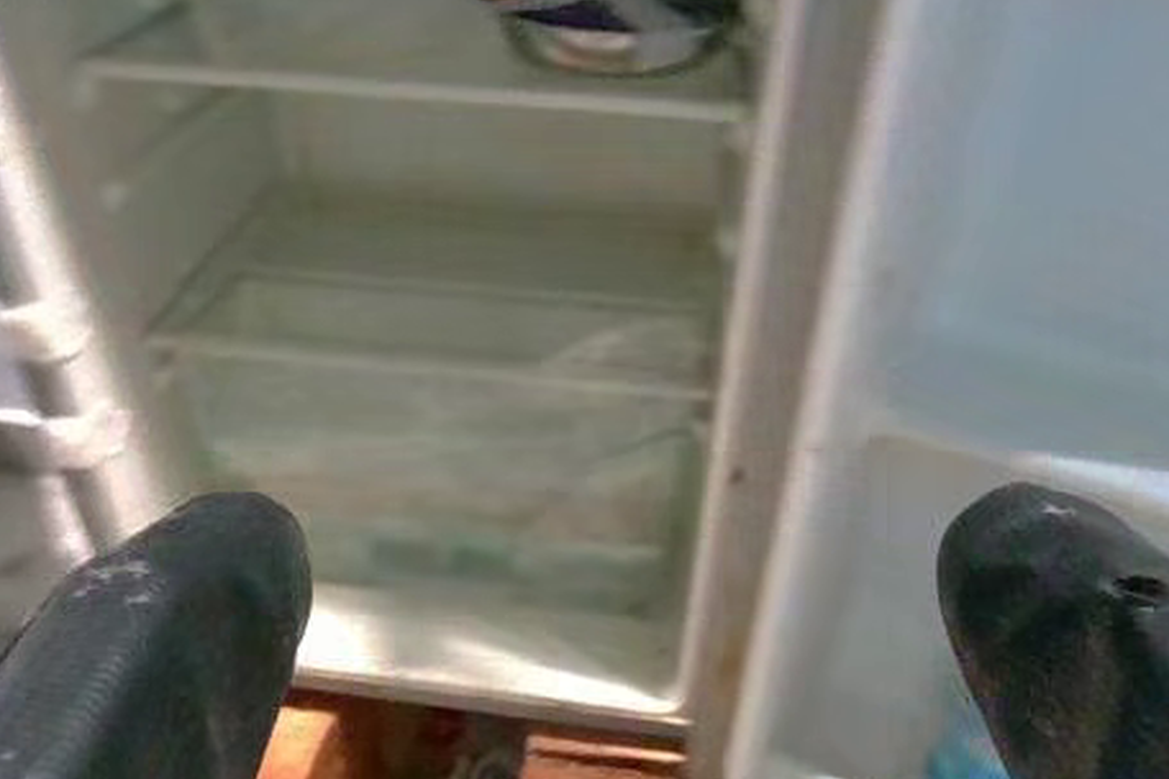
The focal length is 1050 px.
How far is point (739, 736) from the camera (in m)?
0.538
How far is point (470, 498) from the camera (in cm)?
76.0
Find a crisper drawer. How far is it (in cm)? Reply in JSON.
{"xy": [434, 426], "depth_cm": 72.0}
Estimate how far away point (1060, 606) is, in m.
0.082
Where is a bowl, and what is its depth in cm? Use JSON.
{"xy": [611, 52], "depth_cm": 55.0}
